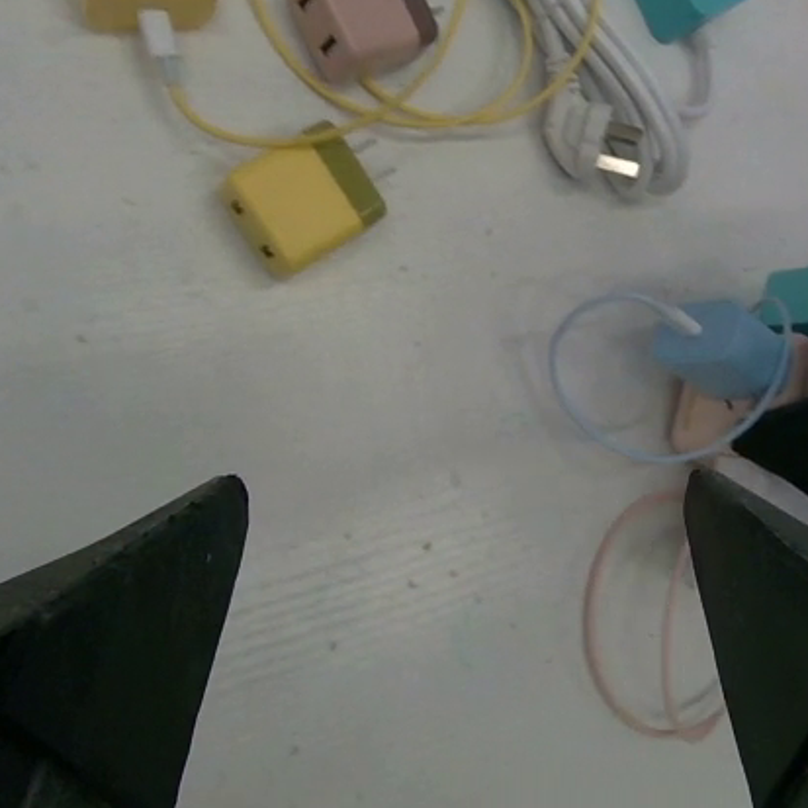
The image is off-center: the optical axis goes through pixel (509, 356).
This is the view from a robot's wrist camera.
From the gripper's fingertips, what is the position of the light blue plug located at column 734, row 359, in mm? Axes: x right, y down, z forward.
96, -23, 148

